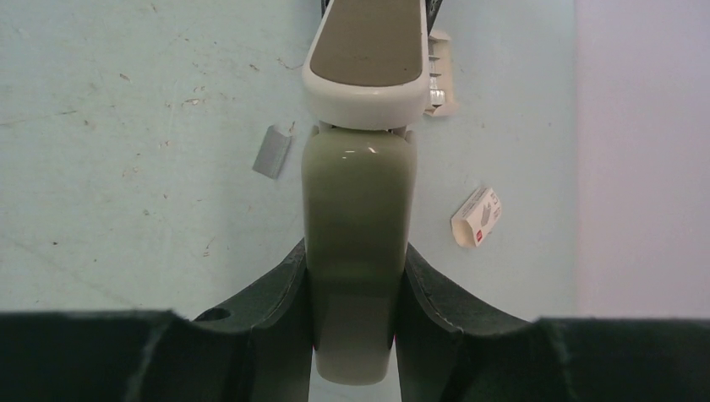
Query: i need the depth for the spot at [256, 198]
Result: 7.8 inches.
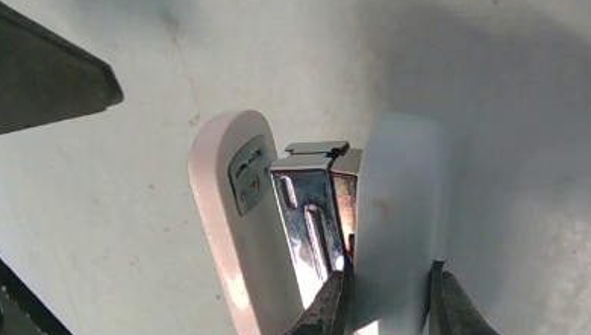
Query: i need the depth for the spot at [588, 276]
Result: 5.8 inches.
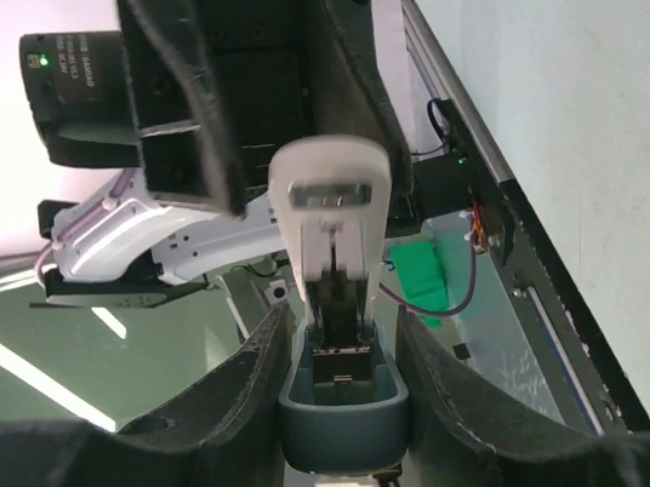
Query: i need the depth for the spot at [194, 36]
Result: 5.9 inches.
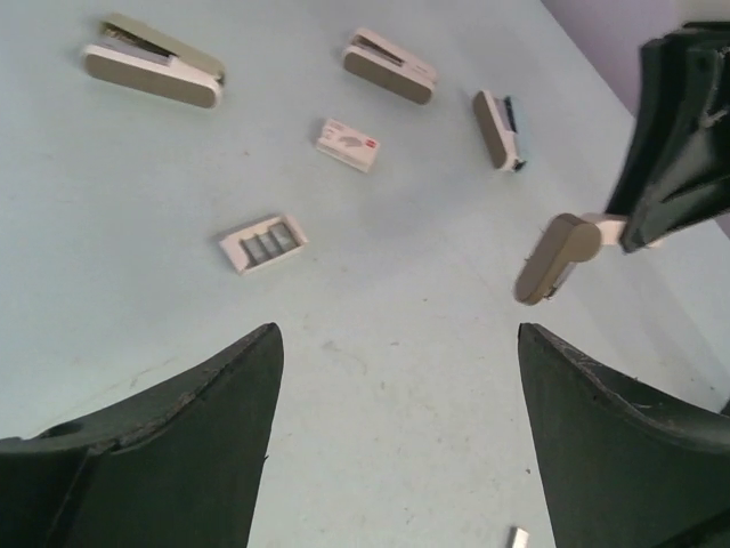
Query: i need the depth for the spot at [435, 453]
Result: 15.0 inches.
